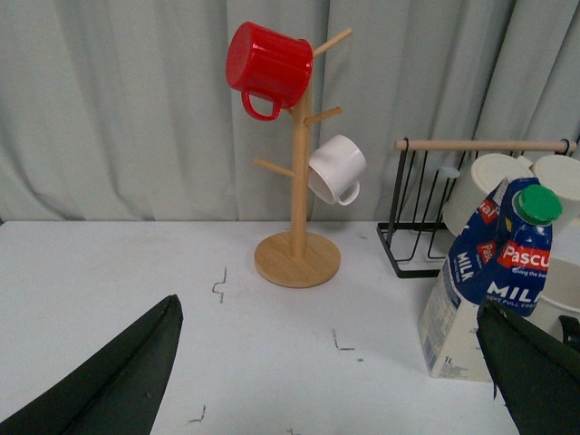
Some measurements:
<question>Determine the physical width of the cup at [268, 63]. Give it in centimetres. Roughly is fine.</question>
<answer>9 centimeters</answer>
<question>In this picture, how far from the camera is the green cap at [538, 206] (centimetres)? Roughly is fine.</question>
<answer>27 centimeters</answer>
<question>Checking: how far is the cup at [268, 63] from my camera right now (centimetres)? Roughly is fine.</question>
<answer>35 centimeters</answer>
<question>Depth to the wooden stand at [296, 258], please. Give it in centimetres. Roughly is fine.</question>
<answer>52 centimeters</answer>
